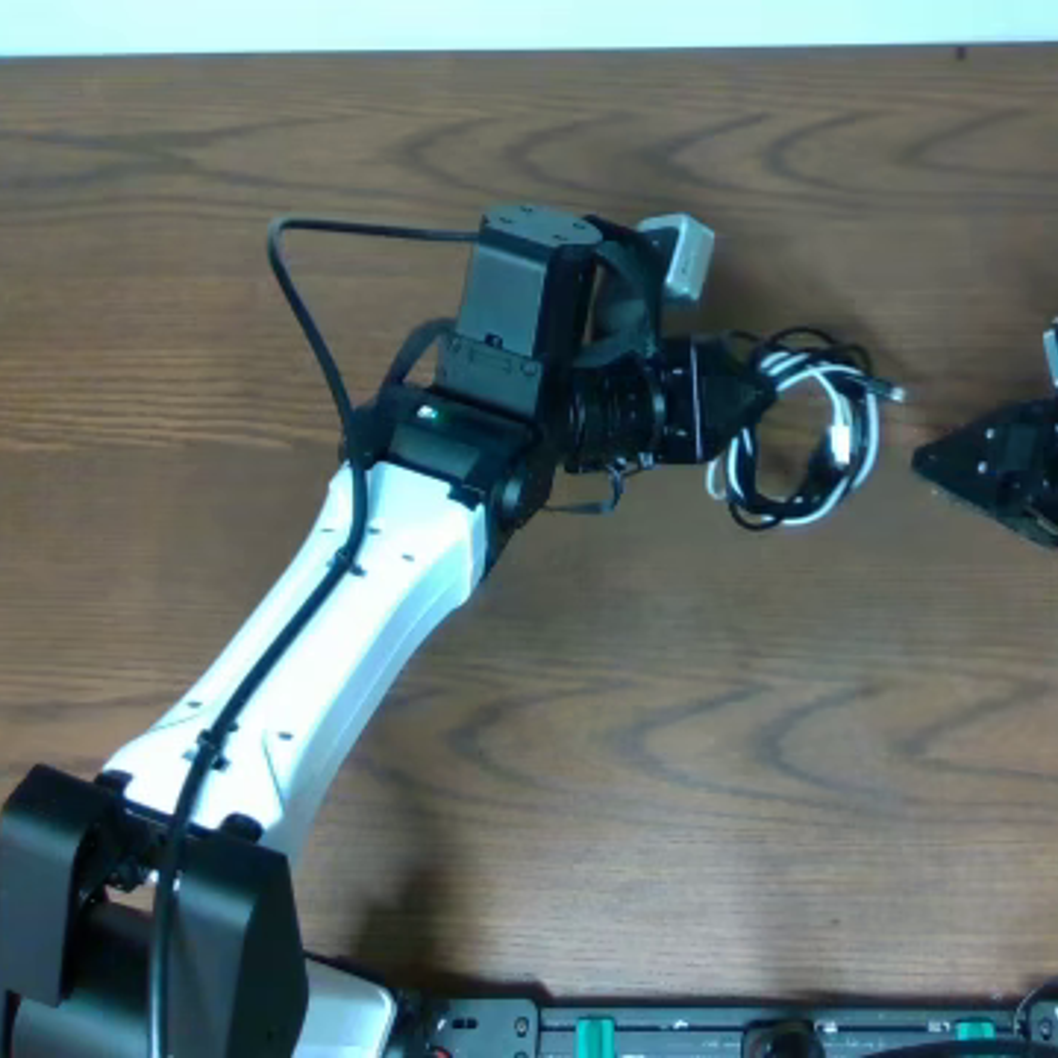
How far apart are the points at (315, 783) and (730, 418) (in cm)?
34.4
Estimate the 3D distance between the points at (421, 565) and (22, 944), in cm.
18.9
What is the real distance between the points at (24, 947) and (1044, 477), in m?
0.535
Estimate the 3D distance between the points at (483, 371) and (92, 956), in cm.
28.8
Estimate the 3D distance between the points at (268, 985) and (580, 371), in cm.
32.9
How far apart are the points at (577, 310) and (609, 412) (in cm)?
6.4
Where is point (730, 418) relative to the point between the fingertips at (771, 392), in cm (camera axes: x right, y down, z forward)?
-2.5, 1.8, -2.9
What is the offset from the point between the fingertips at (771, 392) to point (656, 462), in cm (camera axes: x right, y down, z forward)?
-6.6, 4.4, -6.7
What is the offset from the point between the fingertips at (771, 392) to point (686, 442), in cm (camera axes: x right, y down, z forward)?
-5.0, 3.5, -8.8
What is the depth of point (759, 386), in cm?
75.8
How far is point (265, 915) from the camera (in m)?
0.422
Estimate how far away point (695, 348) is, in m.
0.672
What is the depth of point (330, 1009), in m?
0.610
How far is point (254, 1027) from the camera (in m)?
0.444
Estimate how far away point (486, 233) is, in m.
0.588
